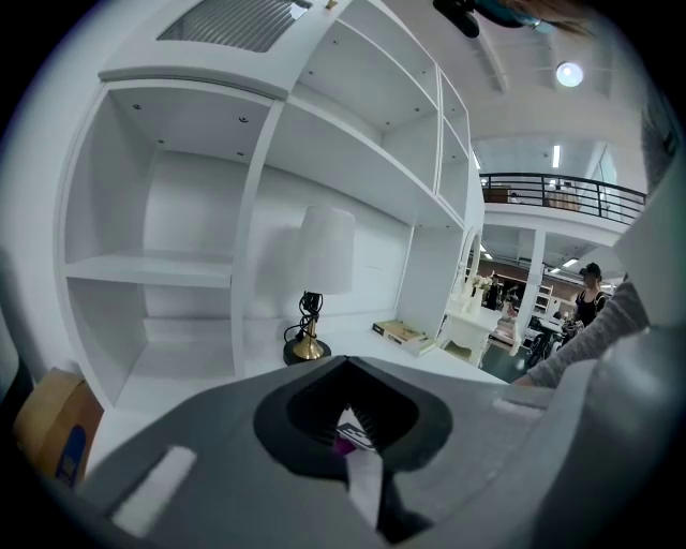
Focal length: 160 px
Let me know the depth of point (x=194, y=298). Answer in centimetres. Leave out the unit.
32.0

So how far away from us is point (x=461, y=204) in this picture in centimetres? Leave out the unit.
53.6

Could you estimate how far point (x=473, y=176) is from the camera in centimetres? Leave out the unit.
119.8

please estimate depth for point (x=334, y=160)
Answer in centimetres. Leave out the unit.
29.6

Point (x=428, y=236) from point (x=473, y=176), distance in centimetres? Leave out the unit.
131.1

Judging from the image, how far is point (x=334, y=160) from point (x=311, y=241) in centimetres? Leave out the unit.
18.2

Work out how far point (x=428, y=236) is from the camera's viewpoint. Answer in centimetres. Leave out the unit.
67.2

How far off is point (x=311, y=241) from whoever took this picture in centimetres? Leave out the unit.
30.5

